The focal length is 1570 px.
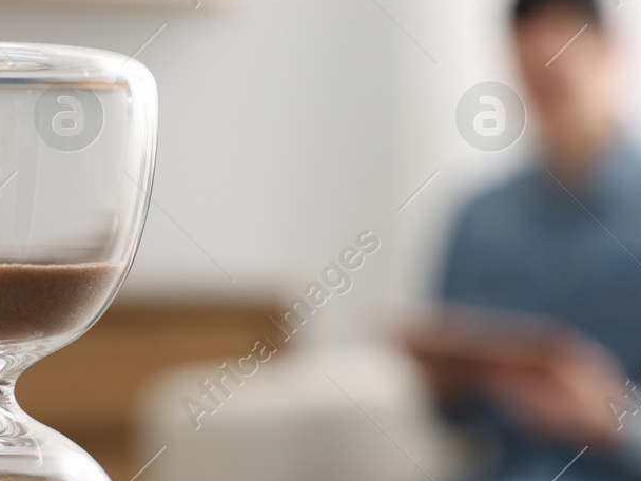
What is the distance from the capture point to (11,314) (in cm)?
56

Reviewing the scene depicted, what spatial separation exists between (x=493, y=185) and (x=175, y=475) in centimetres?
72

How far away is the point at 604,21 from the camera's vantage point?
2.42 meters

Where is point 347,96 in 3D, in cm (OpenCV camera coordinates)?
(6, -33, 362)

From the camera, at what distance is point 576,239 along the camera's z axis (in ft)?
7.92

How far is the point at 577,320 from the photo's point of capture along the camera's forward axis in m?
2.38

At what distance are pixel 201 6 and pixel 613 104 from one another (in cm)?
124

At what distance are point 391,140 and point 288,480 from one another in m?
1.27

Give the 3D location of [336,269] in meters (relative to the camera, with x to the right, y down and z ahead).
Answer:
(0.04, 0.07, 3.59)

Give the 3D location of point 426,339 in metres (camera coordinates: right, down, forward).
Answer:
(0.14, 0.13, 2.13)

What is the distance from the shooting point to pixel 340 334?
3.60 m

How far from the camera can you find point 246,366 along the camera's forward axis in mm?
3088

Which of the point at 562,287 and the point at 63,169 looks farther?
the point at 562,287

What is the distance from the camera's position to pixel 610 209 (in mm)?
2391

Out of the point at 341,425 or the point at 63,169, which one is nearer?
the point at 63,169

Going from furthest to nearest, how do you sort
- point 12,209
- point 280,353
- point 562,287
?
point 280,353, point 562,287, point 12,209

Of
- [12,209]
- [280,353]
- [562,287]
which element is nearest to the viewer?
[12,209]

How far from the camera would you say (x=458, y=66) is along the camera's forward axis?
11.7 feet

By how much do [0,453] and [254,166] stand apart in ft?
9.73

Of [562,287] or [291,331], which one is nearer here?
[562,287]

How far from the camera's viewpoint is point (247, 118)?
3.54 meters

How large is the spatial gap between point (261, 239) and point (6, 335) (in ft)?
9.74

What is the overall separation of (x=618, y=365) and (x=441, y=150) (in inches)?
50.8
